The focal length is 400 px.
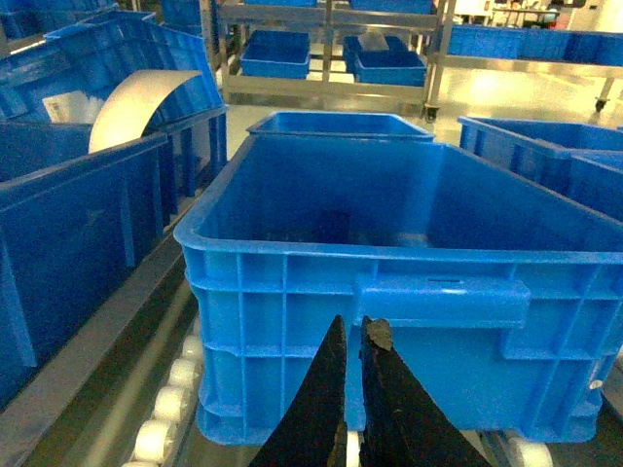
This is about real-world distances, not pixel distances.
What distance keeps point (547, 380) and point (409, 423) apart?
0.262 m

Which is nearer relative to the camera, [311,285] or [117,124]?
[311,285]

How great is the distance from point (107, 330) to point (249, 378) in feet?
0.623

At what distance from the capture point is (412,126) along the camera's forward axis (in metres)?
0.775

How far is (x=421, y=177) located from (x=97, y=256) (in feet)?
1.534

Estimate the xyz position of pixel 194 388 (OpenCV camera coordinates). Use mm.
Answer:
(-112, 129, 347)

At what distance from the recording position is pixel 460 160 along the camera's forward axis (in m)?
0.552

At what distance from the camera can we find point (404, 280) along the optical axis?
0.230 meters

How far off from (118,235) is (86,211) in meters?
0.076

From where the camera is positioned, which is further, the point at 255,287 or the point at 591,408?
the point at 591,408

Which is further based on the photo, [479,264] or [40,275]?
[40,275]

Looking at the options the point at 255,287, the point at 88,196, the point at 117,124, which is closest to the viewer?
the point at 255,287

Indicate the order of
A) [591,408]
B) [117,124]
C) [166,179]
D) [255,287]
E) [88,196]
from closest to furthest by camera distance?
[255,287] → [591,408] → [88,196] → [117,124] → [166,179]

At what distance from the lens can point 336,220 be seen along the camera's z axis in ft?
2.108

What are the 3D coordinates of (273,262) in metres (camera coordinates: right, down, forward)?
(-0.027, 0.011, 0.224)

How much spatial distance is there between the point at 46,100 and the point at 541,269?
704 millimetres

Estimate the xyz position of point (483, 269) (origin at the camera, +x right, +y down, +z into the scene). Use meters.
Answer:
(0.097, 0.016, 0.234)

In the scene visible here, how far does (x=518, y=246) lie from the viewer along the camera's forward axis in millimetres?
399

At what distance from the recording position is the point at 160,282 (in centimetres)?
45.0

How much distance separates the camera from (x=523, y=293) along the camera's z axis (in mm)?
228

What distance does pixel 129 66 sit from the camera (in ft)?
1.942

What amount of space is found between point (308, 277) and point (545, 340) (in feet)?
0.550

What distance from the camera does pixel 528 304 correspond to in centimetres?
23.0
